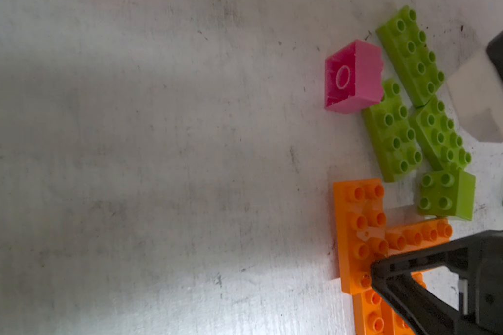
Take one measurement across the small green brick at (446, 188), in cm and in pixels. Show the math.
True size ≈ 2.9 cm
Edges: (444, 215), (449, 171)
Size in pixels = √((449 − 444)² + (215 − 171)²) = 44 px
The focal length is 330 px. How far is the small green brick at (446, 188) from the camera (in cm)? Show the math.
Distance = focal length × true size ÷ size in pixels = 330 × 2.9 ÷ 44 = 21.8 cm
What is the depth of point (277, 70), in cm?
19.3
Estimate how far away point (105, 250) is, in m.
0.15
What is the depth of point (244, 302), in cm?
17.7
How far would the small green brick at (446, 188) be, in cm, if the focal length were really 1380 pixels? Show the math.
Distance = focal length × true size ÷ size in pixels = 1380 × 2.9 ÷ 44 = 91.0 cm
